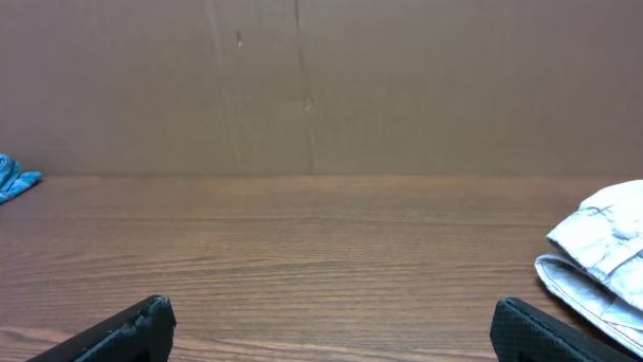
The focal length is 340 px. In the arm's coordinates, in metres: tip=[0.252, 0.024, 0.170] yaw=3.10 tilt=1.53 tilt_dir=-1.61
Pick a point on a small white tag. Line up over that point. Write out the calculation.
Small white tag: pixel (623, 313)
Going straight down, the gripper lands: below the picture
Offset right in the picture ≈ 0.230 m
Offset up in the picture ≈ 0.135 m
Picture right, in the arm's axes = (cos(yaw), sin(yaw)) = (cos(3.10), sin(3.10)) = (-0.999, 0.042)
Picture up, in the arm's axes = (-sin(yaw), cos(yaw)) = (-0.042, -0.999)
Move = offset right × picture right + offset up × picture up = 0.230 × (-0.999, 0.042) + 0.135 × (-0.042, -0.999) = (-0.235, -0.125) m
Target = tip + move = (0.252, 0.024) + (-0.235, -0.125) = (0.017, -0.101) m
Length of the move = √((-0.235)² + (-0.125)²) = 0.266 m
Already lined up (within 0.02 m)? 0.266 ≥ 0.02, so no
